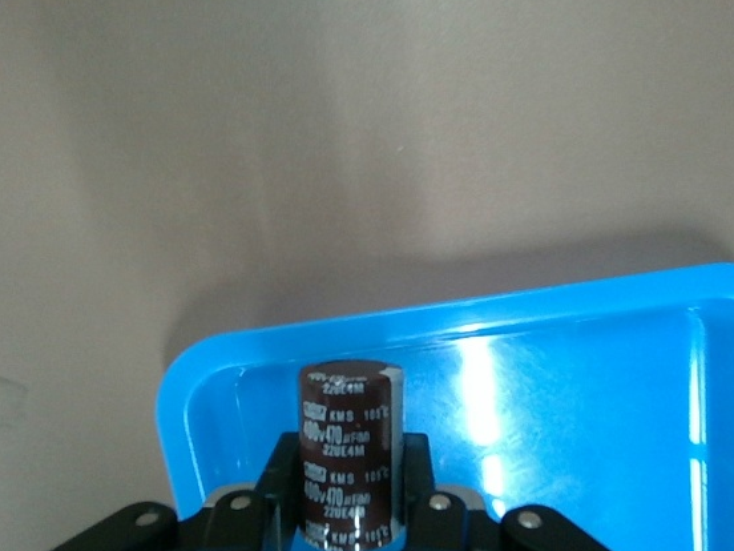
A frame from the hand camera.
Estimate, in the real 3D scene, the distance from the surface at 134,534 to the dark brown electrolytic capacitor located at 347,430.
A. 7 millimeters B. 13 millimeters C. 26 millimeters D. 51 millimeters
D. 51 millimeters

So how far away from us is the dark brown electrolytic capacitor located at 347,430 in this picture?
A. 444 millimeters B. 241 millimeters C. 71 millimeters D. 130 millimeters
D. 130 millimeters

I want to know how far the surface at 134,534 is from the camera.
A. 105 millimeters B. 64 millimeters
A. 105 millimeters

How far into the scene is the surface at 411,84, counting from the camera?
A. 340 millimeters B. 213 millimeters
B. 213 millimeters

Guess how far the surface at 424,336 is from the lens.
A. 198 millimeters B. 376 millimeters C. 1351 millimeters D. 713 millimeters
A. 198 millimeters

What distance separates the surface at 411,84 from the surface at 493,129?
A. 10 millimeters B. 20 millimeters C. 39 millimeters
C. 39 millimeters

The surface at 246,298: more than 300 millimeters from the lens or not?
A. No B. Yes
A. No

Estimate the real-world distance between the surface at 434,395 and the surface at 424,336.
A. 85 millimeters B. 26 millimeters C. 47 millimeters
C. 47 millimeters

